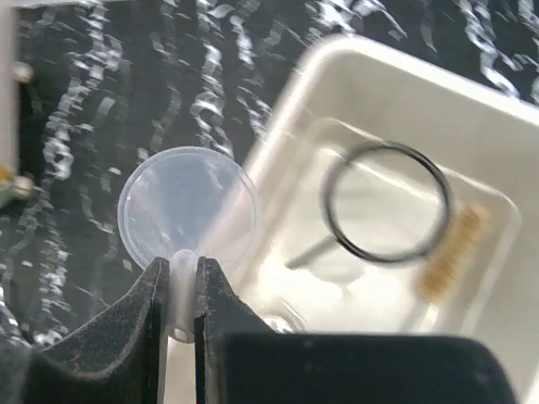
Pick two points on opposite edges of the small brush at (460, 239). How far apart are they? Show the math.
Real size ≈ 9.4 cm
Edges: (425, 299), (481, 205)
Apparent size = √((481 − 425)² + (299 − 205)²) = 109 px
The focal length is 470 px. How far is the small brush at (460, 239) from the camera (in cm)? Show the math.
Depth = focal length × real size ÷ apparent size = 470 × 9.4 ÷ 109 = 40.5 cm
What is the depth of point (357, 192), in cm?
43.7
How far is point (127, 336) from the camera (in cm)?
8.3
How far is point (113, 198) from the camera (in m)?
0.467
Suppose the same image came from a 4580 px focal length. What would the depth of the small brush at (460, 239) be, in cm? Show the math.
Depth = focal length × real size ÷ apparent size = 4580 × 9.4 ÷ 109 = 395.0 cm
